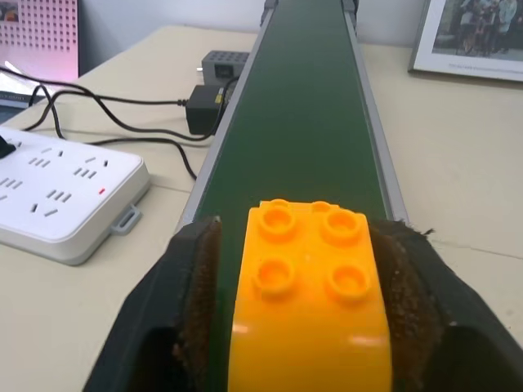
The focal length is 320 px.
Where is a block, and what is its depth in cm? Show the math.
Position in the image: (310, 298)
Edges: (236, 295), (382, 295)
Size in pixels = 382 - 236 = 146 px
Real size ≈ 3.4 cm
Depth = focal length · real size / size in pixels = 320 · 3.4 / 146 = 7.5 cm
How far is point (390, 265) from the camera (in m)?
0.08
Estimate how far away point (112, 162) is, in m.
0.24
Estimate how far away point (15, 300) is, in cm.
18.6
